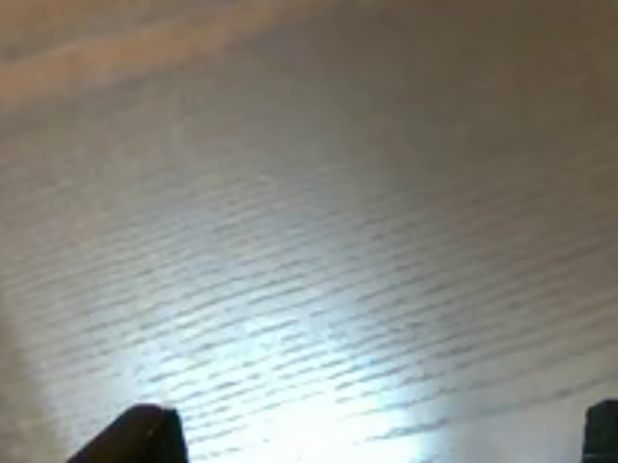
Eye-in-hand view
1. Report the depth value at pixel (180, 106).
34.4 cm.
2. How far away does pixel (22, 285) sit from the point where this was shot?
36.8 cm.
3. So how far away from us is pixel (547, 359) in this picture?
36.7 cm.
